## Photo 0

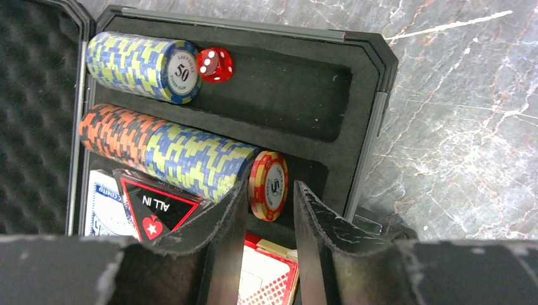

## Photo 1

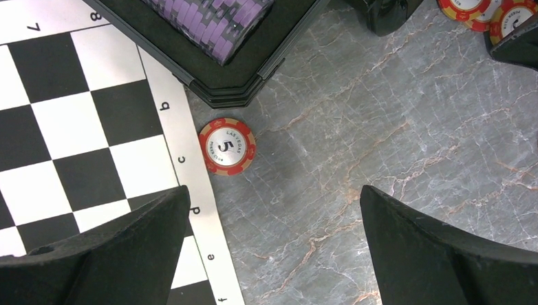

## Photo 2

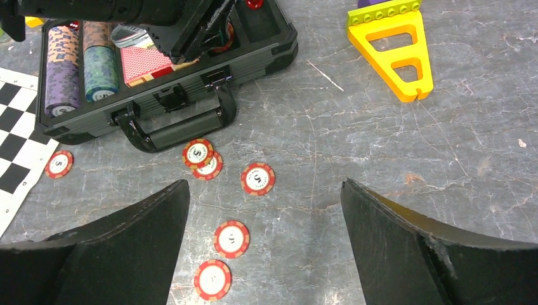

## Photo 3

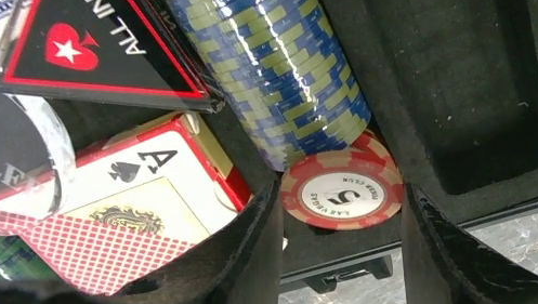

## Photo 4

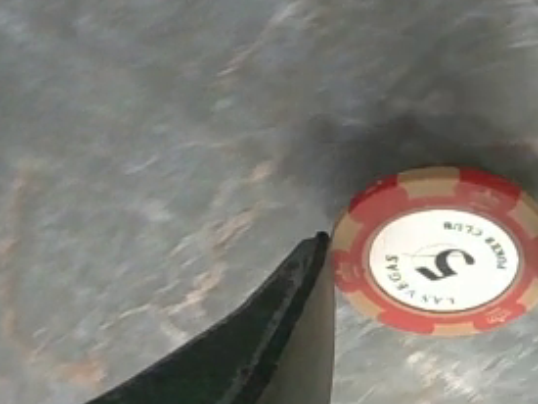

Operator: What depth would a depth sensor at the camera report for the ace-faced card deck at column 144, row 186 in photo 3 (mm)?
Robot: 171
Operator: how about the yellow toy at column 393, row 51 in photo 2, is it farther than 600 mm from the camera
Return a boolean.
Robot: False
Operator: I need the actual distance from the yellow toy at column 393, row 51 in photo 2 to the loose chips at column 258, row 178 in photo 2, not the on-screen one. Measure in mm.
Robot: 234
